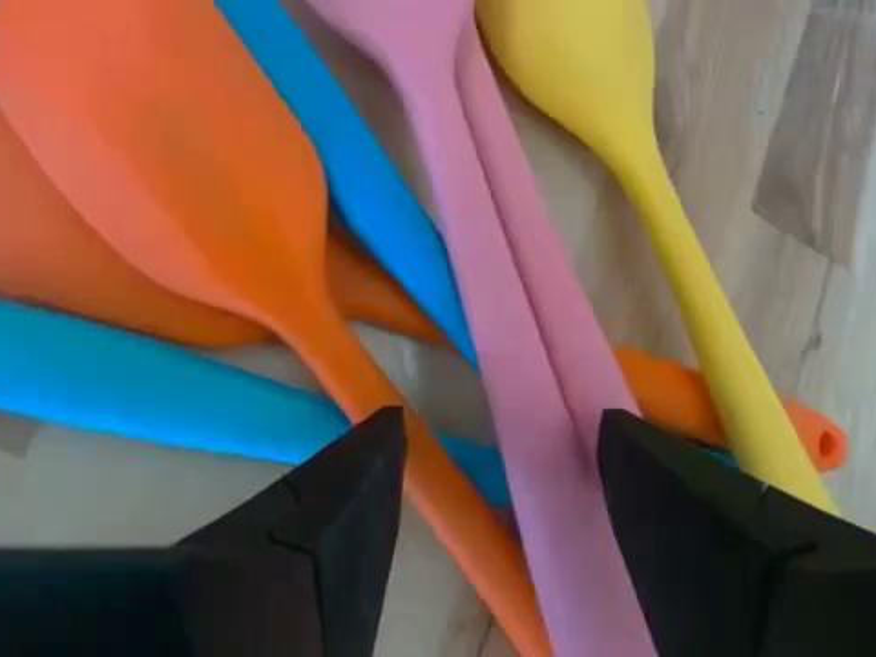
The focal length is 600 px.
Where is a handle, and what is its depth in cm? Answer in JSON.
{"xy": [72, 373], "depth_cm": 9.8}
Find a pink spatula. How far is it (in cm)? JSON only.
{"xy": [404, 30], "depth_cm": 11.9}
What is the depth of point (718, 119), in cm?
15.5
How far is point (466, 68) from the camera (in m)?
0.124
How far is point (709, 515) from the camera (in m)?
0.067
